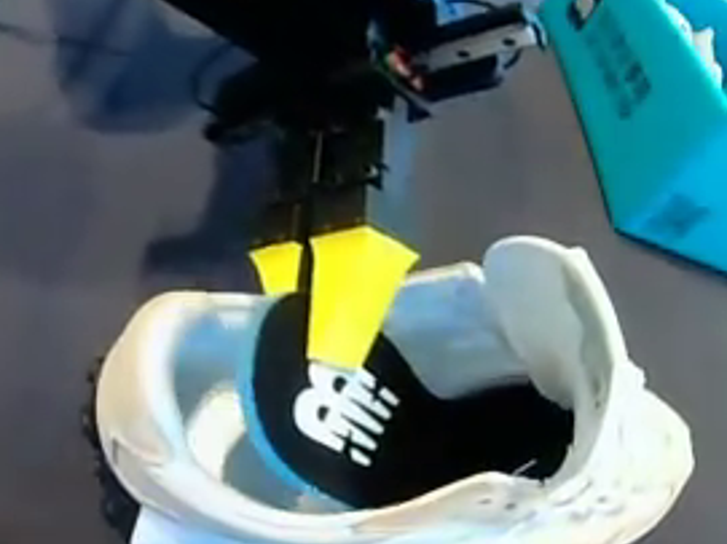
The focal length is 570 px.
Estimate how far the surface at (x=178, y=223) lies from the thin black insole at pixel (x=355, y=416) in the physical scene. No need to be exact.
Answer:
193mm
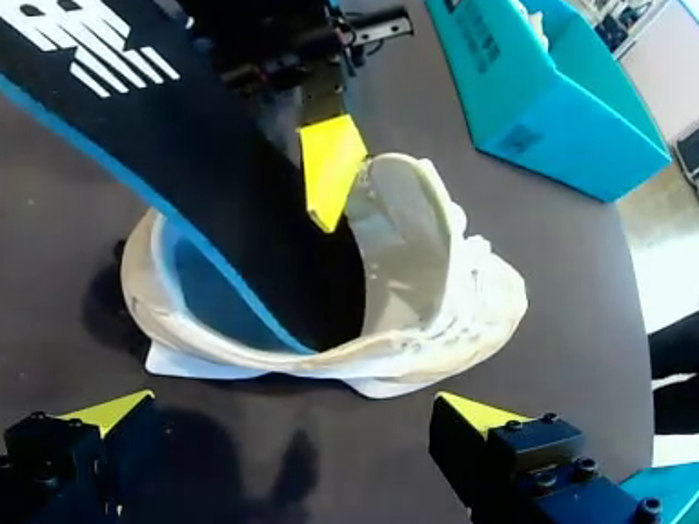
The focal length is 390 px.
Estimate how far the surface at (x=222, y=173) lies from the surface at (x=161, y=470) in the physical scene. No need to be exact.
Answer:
200mm
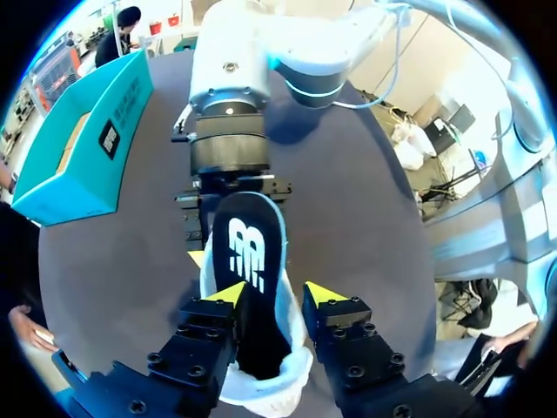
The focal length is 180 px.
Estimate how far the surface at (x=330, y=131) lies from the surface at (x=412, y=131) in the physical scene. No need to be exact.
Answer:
1953mm
